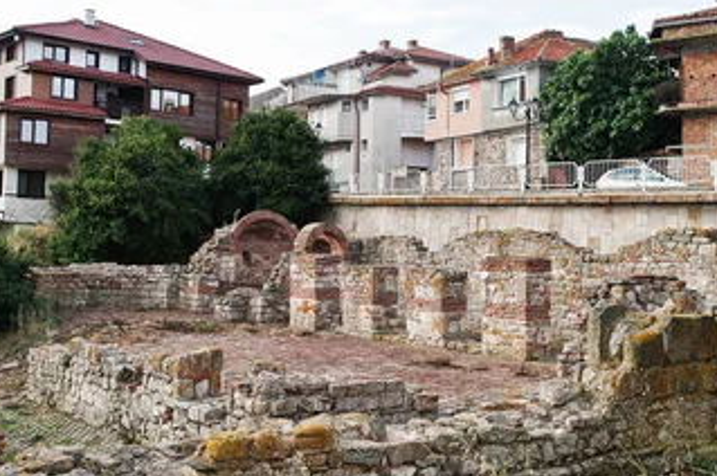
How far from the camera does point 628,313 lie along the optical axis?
29.1 ft

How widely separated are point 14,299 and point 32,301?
67 centimetres

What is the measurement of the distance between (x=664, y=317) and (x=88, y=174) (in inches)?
971

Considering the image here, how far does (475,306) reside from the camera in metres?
20.1

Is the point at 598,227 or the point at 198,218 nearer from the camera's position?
the point at 598,227

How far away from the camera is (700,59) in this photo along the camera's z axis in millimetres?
32615

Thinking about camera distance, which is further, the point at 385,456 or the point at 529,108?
the point at 529,108

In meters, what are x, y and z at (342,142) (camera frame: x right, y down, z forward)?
(-0.92, -5.55, 48.54)

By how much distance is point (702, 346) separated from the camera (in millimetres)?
7980

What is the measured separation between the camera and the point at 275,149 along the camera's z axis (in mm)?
32833

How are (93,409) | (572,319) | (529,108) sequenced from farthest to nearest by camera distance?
(529,108) → (572,319) → (93,409)

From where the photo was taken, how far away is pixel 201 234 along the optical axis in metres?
31.1

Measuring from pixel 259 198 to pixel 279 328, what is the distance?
1225 cm

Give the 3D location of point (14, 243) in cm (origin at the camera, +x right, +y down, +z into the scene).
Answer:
(-1246, 19, 3036)

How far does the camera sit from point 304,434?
531cm

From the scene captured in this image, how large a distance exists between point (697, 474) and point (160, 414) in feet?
18.8

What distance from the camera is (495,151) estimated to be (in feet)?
135

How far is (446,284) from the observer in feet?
55.8

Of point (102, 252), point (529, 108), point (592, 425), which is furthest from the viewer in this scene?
point (529, 108)

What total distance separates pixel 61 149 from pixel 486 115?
19.9 metres

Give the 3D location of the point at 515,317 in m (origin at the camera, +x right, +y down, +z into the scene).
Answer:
(2.88, 1.46, 15.51)

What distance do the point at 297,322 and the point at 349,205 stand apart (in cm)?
1175

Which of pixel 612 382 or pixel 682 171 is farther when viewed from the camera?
pixel 682 171
